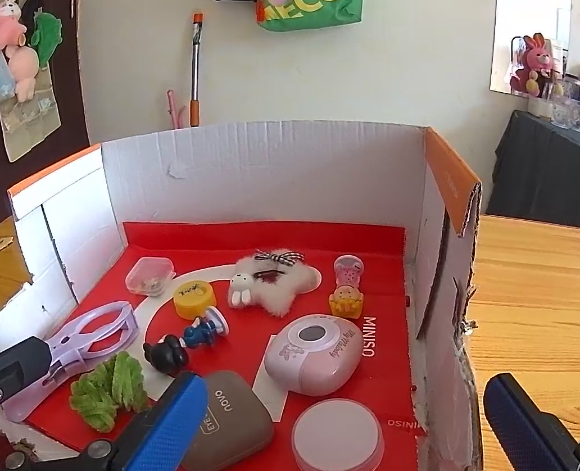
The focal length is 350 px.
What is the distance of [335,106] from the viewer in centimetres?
117.5

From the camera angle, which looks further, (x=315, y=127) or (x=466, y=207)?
(x=315, y=127)

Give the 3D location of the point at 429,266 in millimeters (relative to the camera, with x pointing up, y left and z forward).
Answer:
(-17, -81, 190)

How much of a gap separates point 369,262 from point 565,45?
1.266 meters

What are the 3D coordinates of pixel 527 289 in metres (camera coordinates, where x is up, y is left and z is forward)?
(-0.040, -0.192, 0.231)

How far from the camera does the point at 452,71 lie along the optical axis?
3.284 feet

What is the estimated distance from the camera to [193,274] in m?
0.274

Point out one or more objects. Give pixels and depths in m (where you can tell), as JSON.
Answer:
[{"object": "bunny", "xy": [270, 281], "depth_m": 0.235}, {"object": "yellow round cap", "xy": [194, 298], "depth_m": 0.226}, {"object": "small clear plastic container", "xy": [149, 276]}, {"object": "round pale pink lidded jar", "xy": [338, 438], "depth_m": 0.123}, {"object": "taupe rounded eyeshadow case", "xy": [229, 425], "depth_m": 0.131}]

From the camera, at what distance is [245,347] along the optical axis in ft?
0.662

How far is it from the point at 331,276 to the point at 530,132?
3.158ft

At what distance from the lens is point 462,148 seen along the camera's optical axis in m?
1.125

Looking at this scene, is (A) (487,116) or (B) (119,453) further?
(A) (487,116)

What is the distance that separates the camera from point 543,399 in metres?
0.143

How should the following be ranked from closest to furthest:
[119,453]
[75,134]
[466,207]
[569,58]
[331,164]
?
[119,453]
[466,207]
[331,164]
[569,58]
[75,134]

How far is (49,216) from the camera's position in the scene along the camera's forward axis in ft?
0.734

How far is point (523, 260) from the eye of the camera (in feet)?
0.874

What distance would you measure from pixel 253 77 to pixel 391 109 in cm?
51.0

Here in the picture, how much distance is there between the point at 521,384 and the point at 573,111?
113.0 centimetres
